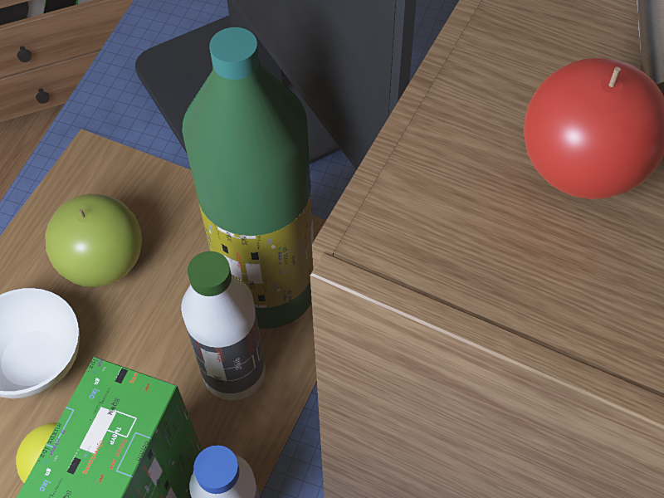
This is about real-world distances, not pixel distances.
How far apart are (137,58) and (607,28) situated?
1.982 feet

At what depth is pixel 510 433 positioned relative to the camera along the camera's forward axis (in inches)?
18.13

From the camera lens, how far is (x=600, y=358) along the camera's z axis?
1.312 ft

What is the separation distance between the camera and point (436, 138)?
46.4 centimetres

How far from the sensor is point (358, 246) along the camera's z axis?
431 millimetres

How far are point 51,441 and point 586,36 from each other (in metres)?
0.411

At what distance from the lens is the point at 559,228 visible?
1.428 feet

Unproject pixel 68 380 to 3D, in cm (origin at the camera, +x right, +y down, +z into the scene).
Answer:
(-22.9, 11.4, 79.6)

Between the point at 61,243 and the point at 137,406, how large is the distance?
0.774 feet

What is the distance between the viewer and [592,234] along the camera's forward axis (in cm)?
43.3

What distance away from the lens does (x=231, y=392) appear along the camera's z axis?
0.770m

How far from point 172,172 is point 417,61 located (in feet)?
0.956

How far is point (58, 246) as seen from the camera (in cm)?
79.1

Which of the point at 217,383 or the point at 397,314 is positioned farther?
the point at 217,383

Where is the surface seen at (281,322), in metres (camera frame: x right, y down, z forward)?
(-0.045, 0.065, 0.815)

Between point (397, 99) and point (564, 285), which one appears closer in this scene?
point (564, 285)

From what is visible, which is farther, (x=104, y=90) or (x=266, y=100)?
(x=104, y=90)

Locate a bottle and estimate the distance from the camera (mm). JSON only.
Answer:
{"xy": [222, 328], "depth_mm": 677}
